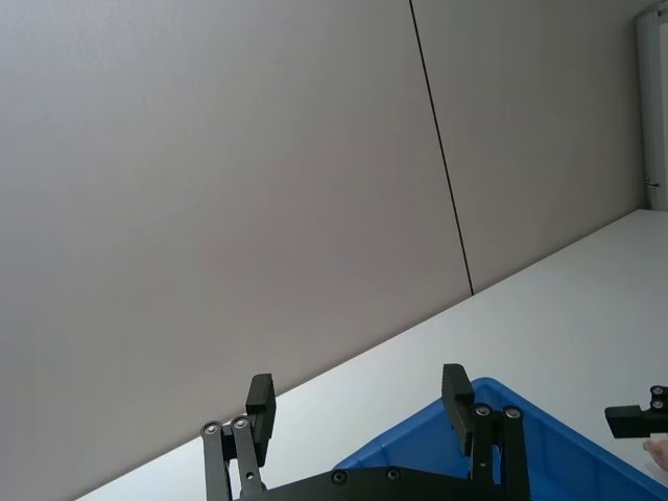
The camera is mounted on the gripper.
Query: Which is closer to the camera if you compare point (x=572, y=376) and point (x=284, y=355)?
Result: point (x=572, y=376)
Query: Is point (x=326, y=124) nearer the camera than point (x=507, y=261), or is it the reverse?
Result: point (x=326, y=124)
Query: how far is point (x=41, y=377) from point (x=281, y=449) in real life
(Unit: millimetres) Number only.
Result: 281
Query: From the camera, how far is point (x=41, y=377) in millimetres? Number only.
Result: 454
Query: Estimate the distance that separates point (x=572, y=376) and point (x=284, y=355). (Unit: millimetres) Number only.
Result: 354
Query: From the camera, how far is point (x=244, y=255) in millimetres? Number only.
Result: 525
Query: Checking: how far is point (x=326, y=124) from point (x=507, y=261) in millimetres? Number only.
Result: 393
